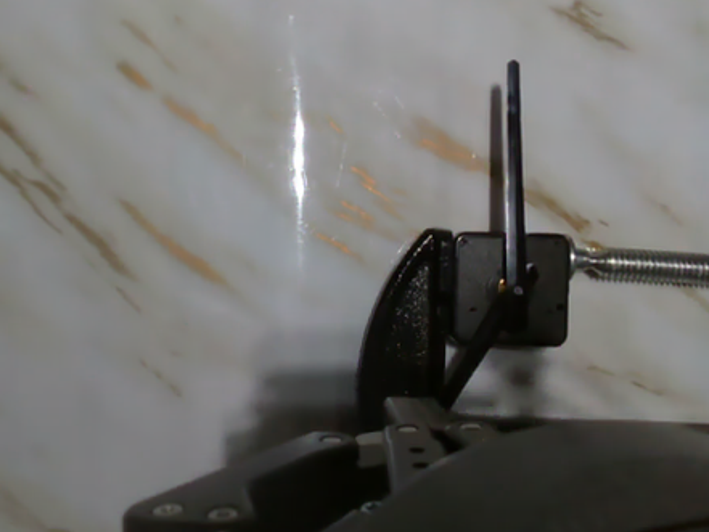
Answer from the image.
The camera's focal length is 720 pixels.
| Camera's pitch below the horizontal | 85° |
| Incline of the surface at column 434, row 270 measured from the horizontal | 32° |
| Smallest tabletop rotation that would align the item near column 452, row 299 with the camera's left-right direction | 62° |
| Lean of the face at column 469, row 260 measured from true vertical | 84° |
